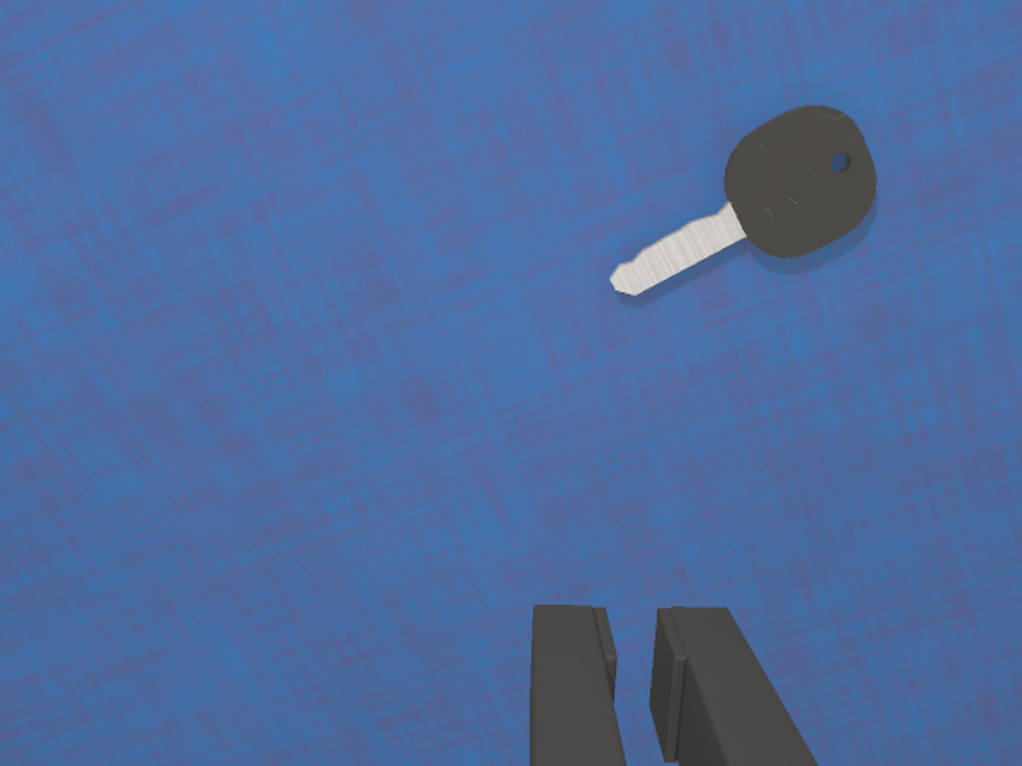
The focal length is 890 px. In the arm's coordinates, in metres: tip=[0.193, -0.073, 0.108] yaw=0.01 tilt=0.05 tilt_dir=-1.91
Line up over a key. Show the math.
Key: pixel (773, 197)
Where the gripper would land: (593, 492)
Error right in the picture ≈ 0.032 m
Error up in the picture ≈ 0.068 m
Picture right, in the arm's axes = (cos(yaw), sin(yaw)) = (cos(0.01), sin(0.01)) = (1.000, 0.010)
Picture up, in the arm's axes = (-sin(yaw), cos(yaw)) = (-0.010, 1.000)
Move = error right × picture right + error up × picture up = 0.032 × (1.000, 0.010) + 0.068 × (-0.010, 1.000) = (0.031, 0.068) m
Target = tip + move = (0.193, -0.073) + (0.031, 0.068) = (0.224, -0.005) m
Distance to move = √(0.031² + 0.068²) = 0.075 m
Lined up before moving (within 0.02 m)? 0.075 ≥ 0.02, so no
